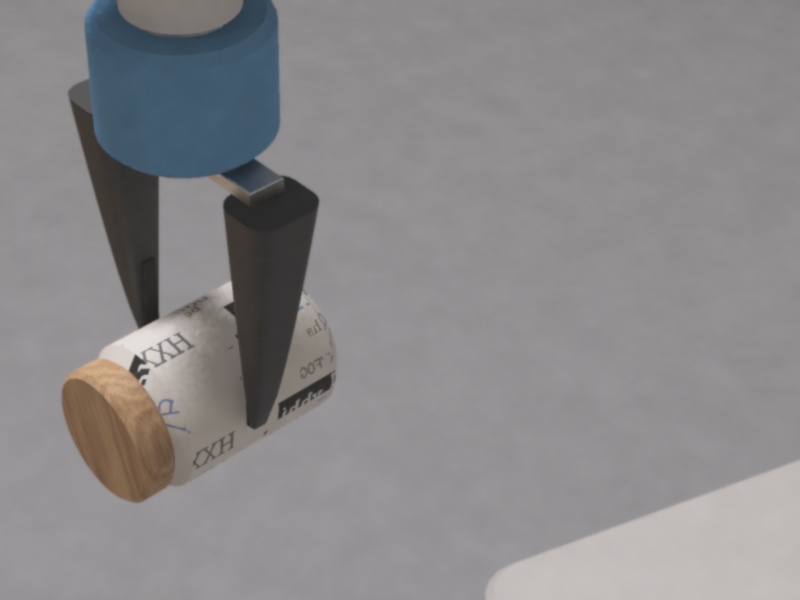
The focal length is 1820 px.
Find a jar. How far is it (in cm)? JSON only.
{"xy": [185, 395], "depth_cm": 67.8}
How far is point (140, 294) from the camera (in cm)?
71.5
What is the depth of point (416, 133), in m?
2.73
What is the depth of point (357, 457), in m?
2.17
